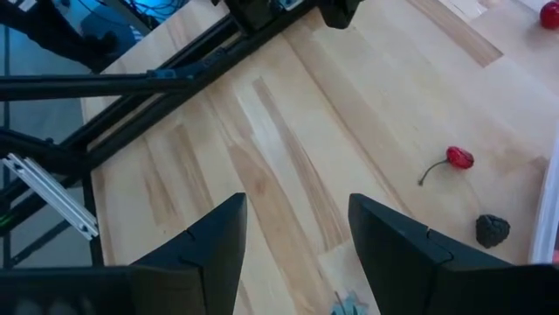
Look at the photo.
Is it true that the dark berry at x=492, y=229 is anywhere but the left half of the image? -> yes
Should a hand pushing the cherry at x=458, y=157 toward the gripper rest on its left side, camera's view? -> no
